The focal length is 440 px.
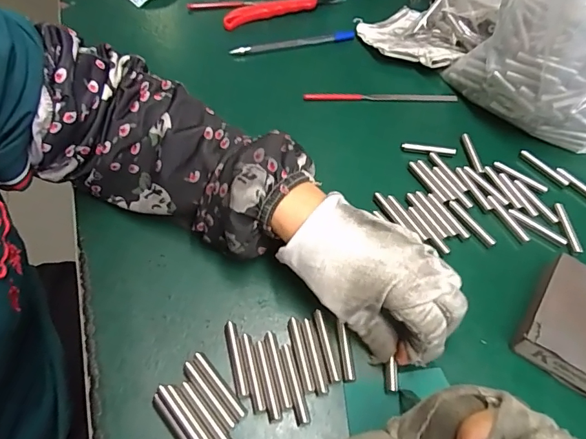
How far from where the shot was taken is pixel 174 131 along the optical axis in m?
0.30

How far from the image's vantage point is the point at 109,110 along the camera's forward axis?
303mm

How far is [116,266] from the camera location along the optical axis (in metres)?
0.31

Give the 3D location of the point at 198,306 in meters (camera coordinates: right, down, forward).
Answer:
(-0.064, 0.059, 0.300)

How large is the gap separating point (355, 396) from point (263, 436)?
61 mm

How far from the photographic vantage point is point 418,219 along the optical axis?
1.167ft

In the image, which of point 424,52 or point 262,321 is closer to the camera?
point 262,321

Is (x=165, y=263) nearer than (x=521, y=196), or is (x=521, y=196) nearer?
(x=165, y=263)

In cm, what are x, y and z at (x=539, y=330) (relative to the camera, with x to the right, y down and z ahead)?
(16.0, 7.2, 28.7)

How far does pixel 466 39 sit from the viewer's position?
475 mm

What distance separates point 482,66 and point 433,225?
7.13 inches

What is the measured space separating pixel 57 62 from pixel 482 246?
330 millimetres

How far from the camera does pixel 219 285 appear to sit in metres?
0.31

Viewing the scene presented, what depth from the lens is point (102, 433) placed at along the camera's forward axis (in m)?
0.25

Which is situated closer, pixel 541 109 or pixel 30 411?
pixel 30 411

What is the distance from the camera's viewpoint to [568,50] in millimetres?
380

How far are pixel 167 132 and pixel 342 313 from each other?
0.17 meters

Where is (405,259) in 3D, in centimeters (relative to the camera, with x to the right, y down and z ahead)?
(6.6, 2.3, 26.0)

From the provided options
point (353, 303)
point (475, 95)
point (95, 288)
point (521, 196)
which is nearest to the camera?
point (353, 303)

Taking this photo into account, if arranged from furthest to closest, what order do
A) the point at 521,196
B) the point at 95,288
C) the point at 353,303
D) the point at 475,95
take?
the point at 475,95 → the point at 521,196 → the point at 95,288 → the point at 353,303

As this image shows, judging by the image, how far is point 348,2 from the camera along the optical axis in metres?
0.55

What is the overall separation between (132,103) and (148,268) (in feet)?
0.38

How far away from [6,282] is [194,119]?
152mm
